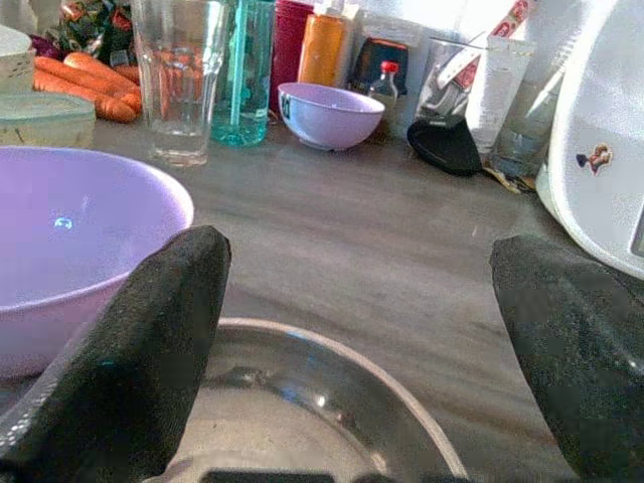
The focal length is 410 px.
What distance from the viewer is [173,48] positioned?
1.117 ft

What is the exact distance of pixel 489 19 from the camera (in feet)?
1.900

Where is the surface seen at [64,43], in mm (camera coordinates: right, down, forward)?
(-389, -294, 606)

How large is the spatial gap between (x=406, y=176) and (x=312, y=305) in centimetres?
29.9

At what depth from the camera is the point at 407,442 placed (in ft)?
0.504

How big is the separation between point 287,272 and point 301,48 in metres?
0.436

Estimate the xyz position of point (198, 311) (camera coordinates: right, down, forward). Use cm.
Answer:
(-2.4, 1.4, 7.9)

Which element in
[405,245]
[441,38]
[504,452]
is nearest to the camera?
[504,452]

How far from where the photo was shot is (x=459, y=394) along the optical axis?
0.209 meters

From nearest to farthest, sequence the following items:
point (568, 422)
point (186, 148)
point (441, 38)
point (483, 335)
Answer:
point (568, 422)
point (483, 335)
point (186, 148)
point (441, 38)

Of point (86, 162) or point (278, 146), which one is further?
point (278, 146)

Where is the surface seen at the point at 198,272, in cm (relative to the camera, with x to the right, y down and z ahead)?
(-2.4, 0.7, 7.9)

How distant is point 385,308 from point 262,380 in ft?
0.343

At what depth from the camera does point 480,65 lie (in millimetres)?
530

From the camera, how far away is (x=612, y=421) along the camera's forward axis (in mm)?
61

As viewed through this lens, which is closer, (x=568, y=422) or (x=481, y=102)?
(x=568, y=422)

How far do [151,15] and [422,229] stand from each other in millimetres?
294

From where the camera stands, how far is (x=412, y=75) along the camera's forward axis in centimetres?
61.4

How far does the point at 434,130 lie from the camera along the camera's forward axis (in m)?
0.554

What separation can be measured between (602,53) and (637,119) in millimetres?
71

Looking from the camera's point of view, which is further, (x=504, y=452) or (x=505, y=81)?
(x=505, y=81)

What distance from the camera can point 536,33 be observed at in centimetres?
55.0

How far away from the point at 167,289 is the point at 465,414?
181mm
